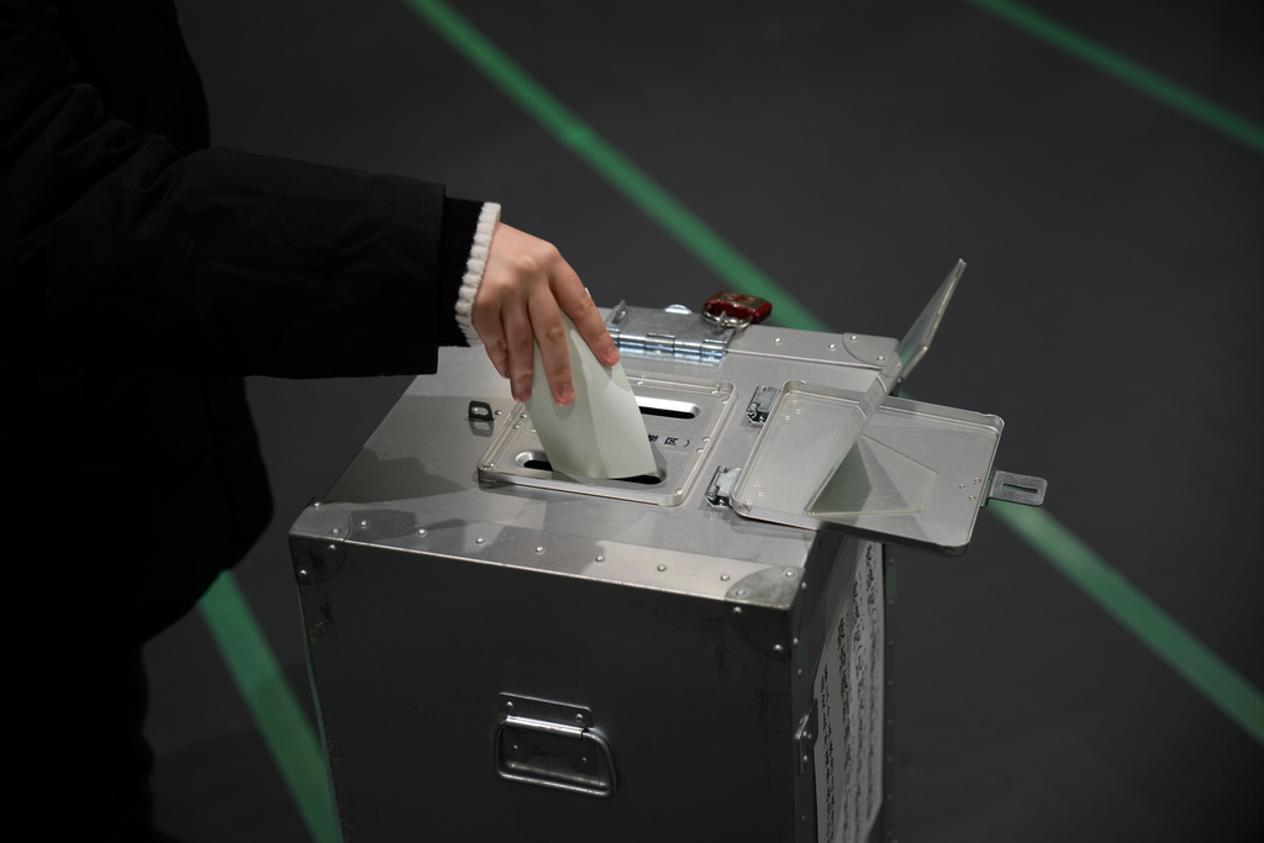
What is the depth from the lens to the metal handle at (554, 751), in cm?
144.7
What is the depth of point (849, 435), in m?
1.357
